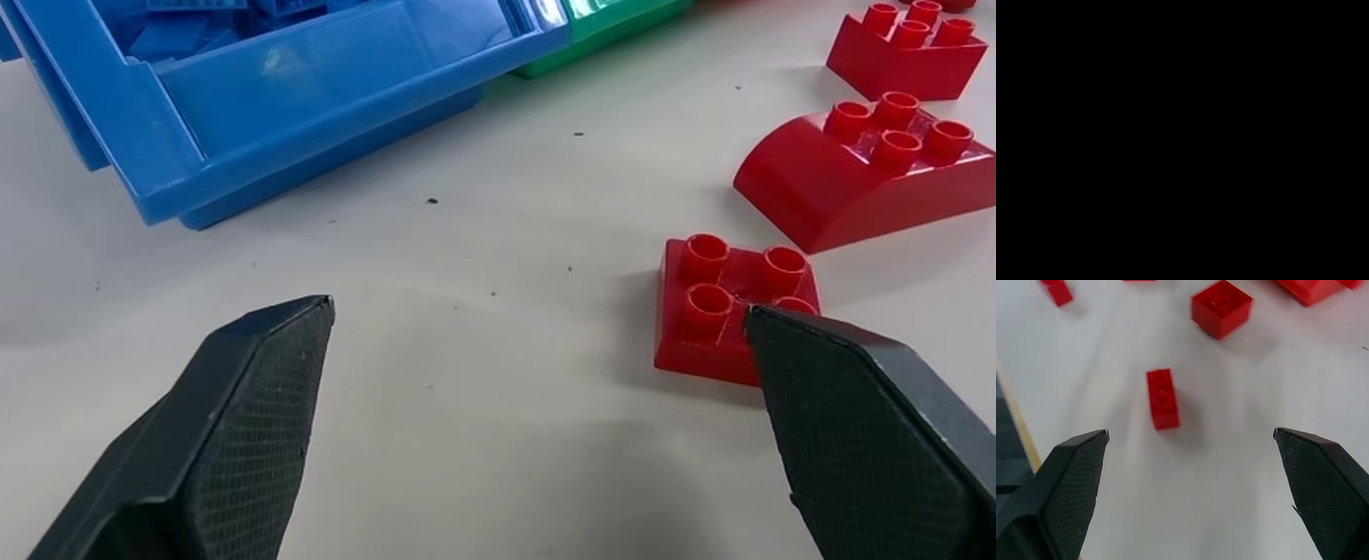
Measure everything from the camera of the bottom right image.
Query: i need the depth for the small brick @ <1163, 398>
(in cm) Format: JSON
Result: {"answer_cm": 15.1}
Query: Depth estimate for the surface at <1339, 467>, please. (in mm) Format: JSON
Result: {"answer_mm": 67}
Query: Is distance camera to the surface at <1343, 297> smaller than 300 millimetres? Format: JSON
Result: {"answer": true}
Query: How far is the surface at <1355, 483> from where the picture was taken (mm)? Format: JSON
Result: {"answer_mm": 62}
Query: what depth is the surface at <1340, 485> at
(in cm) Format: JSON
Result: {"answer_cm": 6.5}
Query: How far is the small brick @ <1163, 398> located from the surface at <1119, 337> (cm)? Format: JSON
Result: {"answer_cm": 8.3}
